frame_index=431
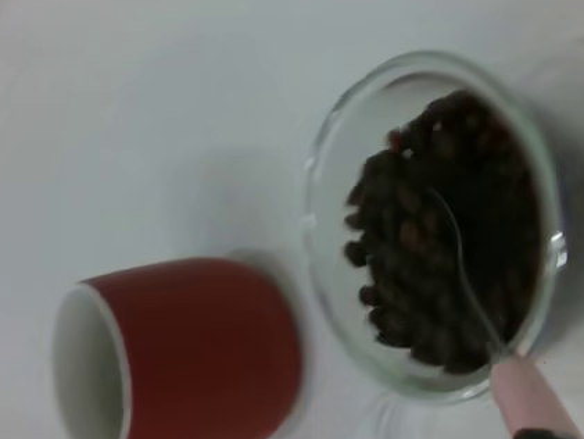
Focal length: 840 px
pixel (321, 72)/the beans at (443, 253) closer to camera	The beans at (443, 253)
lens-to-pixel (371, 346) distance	236 millimetres
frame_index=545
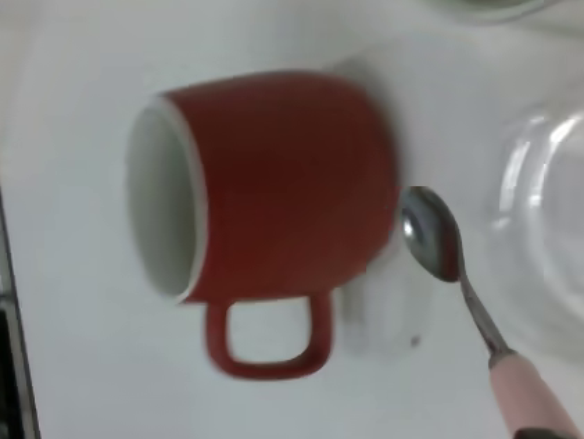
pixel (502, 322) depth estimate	300 millimetres
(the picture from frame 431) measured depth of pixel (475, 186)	225 millimetres
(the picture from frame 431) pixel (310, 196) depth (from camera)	246 millimetres
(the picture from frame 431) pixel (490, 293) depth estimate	222 millimetres
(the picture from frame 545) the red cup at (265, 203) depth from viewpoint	299 millimetres
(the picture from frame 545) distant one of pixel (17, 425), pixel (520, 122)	Pixel (17, 425)
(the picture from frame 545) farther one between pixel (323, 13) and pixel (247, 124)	Pixel (323, 13)
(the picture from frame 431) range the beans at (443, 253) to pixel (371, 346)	33 millimetres
